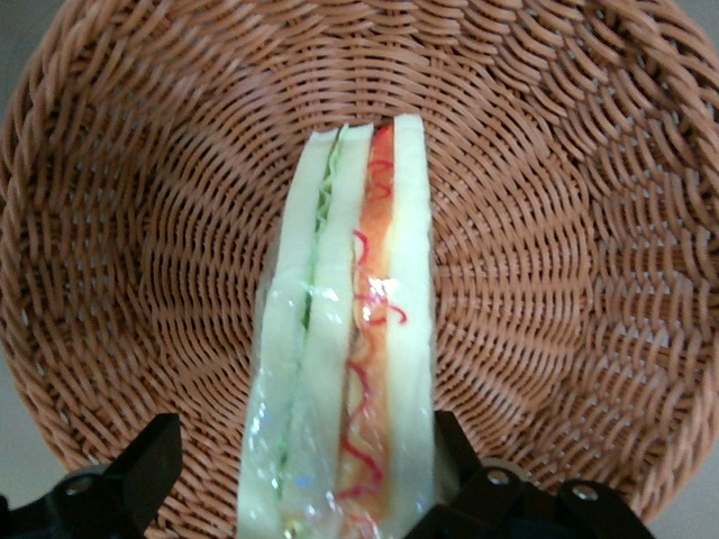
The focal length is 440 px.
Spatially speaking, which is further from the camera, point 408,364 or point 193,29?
point 193,29

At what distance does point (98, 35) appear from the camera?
15.3 centimetres

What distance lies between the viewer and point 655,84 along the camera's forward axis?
14.4cm

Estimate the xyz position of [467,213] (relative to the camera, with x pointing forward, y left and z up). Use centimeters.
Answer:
(19.0, -4.6, 2.7)

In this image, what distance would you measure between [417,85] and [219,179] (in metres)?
0.096

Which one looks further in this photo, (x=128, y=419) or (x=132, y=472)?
(x=128, y=419)

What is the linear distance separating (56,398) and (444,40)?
0.223 m

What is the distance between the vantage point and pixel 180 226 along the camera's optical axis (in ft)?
0.664

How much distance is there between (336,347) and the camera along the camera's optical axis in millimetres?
123

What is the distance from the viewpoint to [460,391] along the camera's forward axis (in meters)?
0.210

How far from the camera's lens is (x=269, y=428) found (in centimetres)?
11.5

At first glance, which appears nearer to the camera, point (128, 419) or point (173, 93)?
point (173, 93)

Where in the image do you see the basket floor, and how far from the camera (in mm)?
(147,225), 206 mm

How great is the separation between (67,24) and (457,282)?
17.7cm

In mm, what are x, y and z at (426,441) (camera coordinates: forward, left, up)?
(111, -16, -43)

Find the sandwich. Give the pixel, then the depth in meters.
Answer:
(349, 337), 0.124 meters

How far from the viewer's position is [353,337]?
4.89 inches

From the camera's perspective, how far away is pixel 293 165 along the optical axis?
193mm

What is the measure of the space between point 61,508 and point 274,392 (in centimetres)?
5.2
